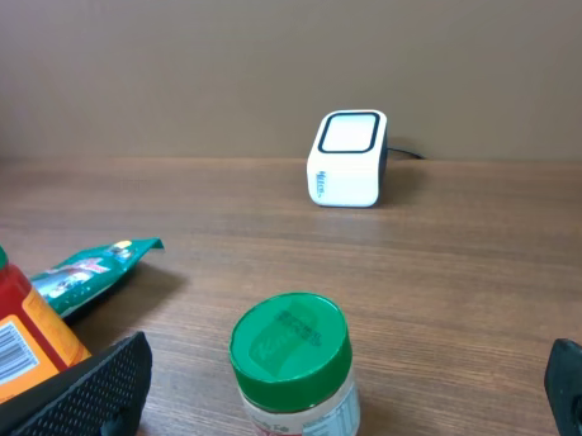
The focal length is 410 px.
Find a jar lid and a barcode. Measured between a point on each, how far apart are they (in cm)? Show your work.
Jar lid: pixel (289, 347), depth: about 21.5 cm
Barcode: pixel (1, 355), depth: about 22.9 cm
Gap in the image plane: about 16.4 cm
Depth gap = 22.9 - 21.5 = 1.4 cm
Total distance = sqrt(gap in the image plane^2 + depth gap^2) = sqrt(16.4^2 + 1.4^2) = 16.5 cm
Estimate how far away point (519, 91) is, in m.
0.548
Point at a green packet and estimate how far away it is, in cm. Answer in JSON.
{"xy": [86, 274], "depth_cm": 36.8}
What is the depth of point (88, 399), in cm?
7.3
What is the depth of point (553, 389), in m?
0.092
